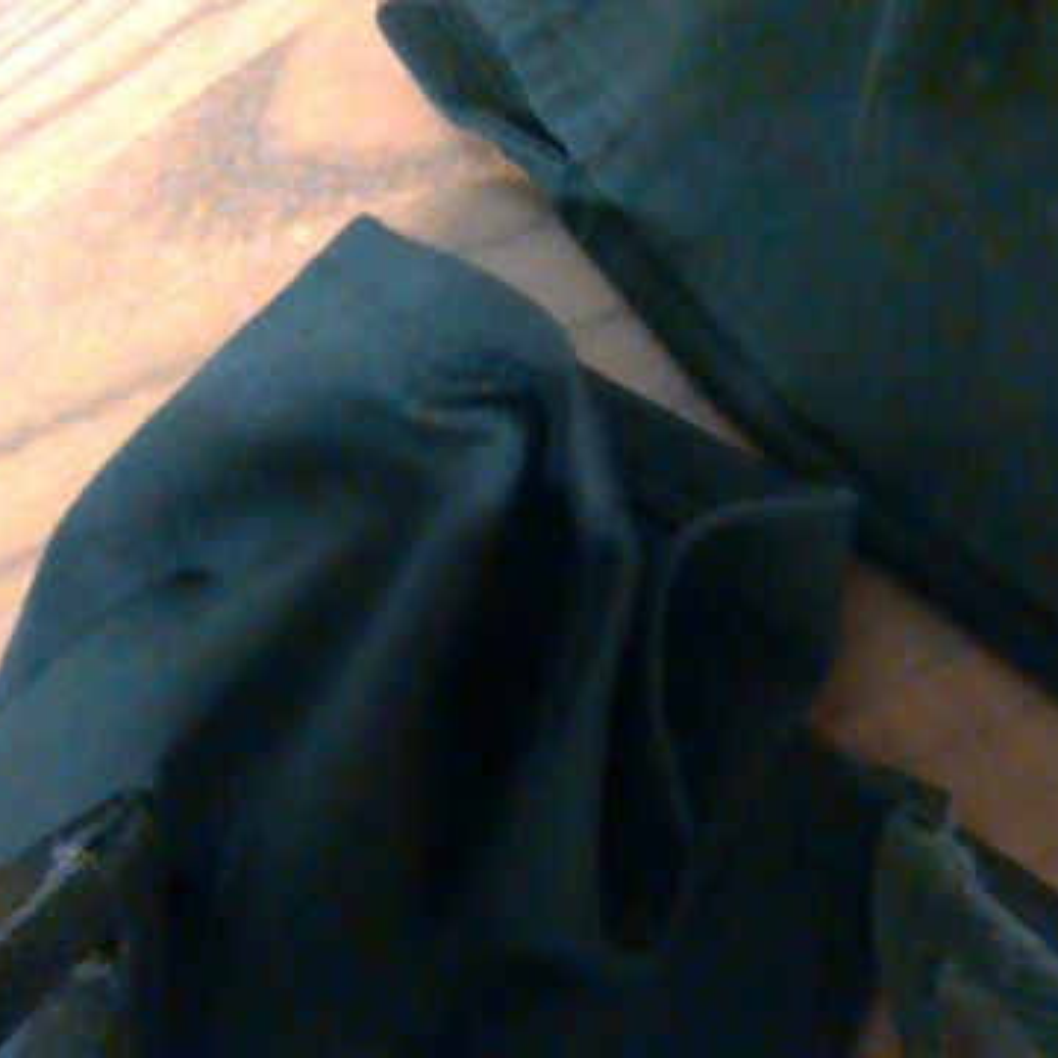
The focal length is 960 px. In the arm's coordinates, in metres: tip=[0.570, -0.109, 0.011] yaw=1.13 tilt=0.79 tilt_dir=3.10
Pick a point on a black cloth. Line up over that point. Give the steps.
Black cloth: at (427, 630)
Spot straight below the gripper: (552, 869)
Gap right in the image ≈ -0.012 m
Gap up in the image ≈ 0.026 m
Image right, in the arm's axes = (cos(yaw), sin(yaw)) = (cos(1.13), sin(1.13)) = (0.427, 0.904)
Image up, in the arm's axes = (-sin(yaw), cos(yaw)) = (-0.904, 0.427)
Move = gap right × image right + gap up × image up = -0.012 × (0.427, 0.904) + 0.026 × (-0.904, 0.427) = (-0.029, 0.000) m
New position = tip + move = (0.570, -0.109) + (-0.029, 0.000) = (0.541, -0.109) m
Distance to move = √((-0.029)² + 0.000²) = 0.029 m
Lined up already (within 0.02 m)? 0.029 ≥ 0.02, so no
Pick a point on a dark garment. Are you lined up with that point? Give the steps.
Dark garment: at (1035, 248)
Spot straight below the gripper: (552, 869)
Gap right in the image ≈ 0.057 m
Gap up in the image ≈ 0.065 m
Image right, in the arm's axes = (cos(yaw), sin(yaw)) = (cos(1.13), sin(1.13)) = (0.427, 0.904)
Image up, in the arm's axes = (-sin(yaw), cos(yaw)) = (-0.904, 0.427)
Move = gap right × image right + gap up × image up = 0.057 × (0.427, 0.904) + 0.065 × (-0.904, 0.427) = (-0.034, 0.079) m
New position = tip + move = (0.570, -0.109) + (-0.034, 0.079) = (0.536, -0.030) m
Distance to move = √((-0.034)² + 0.079²) = 0.086 m
Lined up (within 0.02 m)? 0.086 ≥ 0.02, so no
